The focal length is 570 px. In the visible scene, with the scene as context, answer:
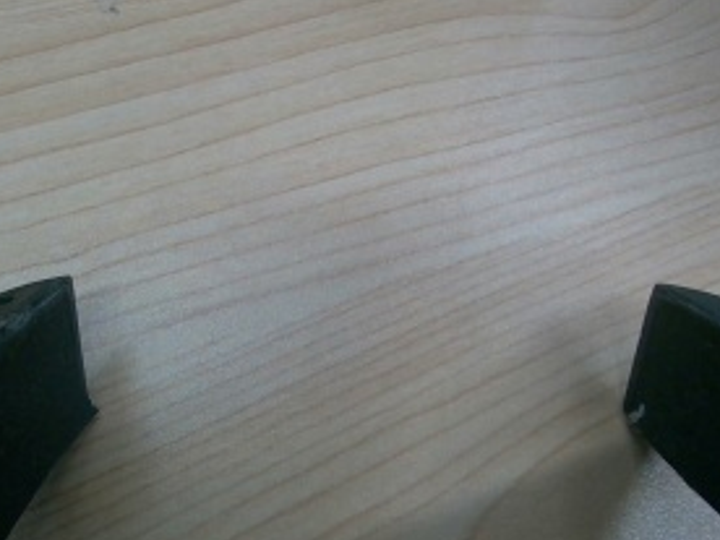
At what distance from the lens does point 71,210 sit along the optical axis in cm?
11.0

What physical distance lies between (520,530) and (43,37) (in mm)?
146

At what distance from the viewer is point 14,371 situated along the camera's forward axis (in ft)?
0.212

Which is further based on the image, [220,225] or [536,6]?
[536,6]

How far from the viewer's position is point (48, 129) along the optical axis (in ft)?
0.388

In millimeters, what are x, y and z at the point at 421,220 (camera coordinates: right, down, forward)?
(12, -10, 117)

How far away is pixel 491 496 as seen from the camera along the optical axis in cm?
9.5

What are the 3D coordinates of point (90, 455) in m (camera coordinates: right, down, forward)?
(-0.046, 0.031, 0.091)

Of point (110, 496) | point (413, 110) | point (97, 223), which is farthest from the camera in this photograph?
point (413, 110)

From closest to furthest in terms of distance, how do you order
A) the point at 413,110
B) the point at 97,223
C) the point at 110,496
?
the point at 110,496
the point at 97,223
the point at 413,110

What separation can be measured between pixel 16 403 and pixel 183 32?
0.101 meters

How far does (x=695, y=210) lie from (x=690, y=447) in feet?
0.203

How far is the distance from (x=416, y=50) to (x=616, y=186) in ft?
0.181

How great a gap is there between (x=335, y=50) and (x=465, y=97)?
1.29 inches

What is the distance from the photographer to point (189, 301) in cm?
10.5

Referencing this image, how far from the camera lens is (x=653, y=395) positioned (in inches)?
3.44

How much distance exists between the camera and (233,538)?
88 mm

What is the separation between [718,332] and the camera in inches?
2.98

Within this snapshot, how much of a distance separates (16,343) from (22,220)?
5.4 centimetres

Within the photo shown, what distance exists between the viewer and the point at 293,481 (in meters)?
0.093

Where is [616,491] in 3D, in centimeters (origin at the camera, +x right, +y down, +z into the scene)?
(4.2, 3.7, 9.8)

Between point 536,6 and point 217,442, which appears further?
point 536,6

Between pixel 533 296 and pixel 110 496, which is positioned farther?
pixel 533 296
